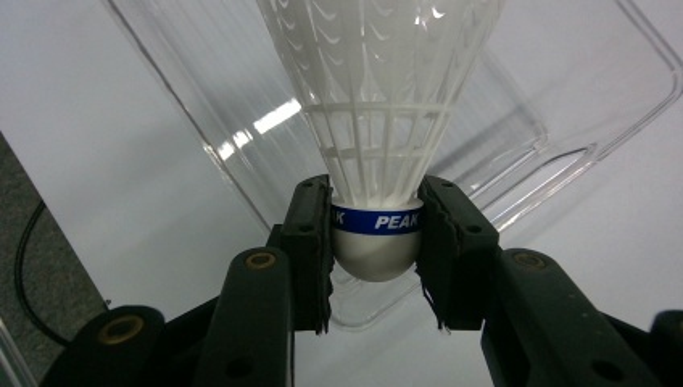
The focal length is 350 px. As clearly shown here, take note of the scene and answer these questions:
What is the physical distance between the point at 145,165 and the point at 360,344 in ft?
0.495

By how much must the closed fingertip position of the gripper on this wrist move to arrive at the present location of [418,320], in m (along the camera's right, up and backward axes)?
(0.031, -0.060, -0.074)

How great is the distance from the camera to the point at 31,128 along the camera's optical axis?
18.9cm

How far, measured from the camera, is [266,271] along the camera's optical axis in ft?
0.219

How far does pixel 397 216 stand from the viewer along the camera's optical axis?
0.252 feet

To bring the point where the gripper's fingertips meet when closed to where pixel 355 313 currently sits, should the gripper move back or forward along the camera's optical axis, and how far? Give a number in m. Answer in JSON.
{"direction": "forward", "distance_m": 0.073}

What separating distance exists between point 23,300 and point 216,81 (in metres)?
0.916

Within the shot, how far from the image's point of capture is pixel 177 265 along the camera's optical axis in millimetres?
186

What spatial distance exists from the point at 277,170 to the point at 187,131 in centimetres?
5.4

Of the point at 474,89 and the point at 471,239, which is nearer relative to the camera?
the point at 471,239

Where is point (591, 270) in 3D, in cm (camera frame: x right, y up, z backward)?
(14.1, -4.3, -19.5)

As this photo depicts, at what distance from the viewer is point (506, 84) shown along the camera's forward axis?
8.02 inches

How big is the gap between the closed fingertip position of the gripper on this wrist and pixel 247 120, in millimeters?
112

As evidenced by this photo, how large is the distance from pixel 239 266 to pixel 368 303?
0.132 meters

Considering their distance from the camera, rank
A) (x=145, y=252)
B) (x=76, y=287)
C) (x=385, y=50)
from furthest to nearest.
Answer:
1. (x=76, y=287)
2. (x=145, y=252)
3. (x=385, y=50)

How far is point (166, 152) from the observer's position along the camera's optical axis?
191 millimetres

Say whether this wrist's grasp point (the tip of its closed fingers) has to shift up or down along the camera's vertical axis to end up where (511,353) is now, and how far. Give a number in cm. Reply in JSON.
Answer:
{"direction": "down", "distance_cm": 2.1}

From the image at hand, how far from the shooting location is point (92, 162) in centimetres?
18.9

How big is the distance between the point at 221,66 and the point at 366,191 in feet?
0.520

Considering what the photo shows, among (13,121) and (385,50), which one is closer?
(385,50)

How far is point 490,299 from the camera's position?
7.3 centimetres

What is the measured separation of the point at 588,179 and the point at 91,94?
0.286m

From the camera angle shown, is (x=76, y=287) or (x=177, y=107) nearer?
(x=177, y=107)

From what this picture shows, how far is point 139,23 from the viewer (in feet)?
0.644

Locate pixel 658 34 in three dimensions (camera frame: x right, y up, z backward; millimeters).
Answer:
(193, 97, -212)

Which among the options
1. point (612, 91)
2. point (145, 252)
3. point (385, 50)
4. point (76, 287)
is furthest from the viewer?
point (76, 287)

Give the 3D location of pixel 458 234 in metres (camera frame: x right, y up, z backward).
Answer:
(0.025, -0.009, -0.075)
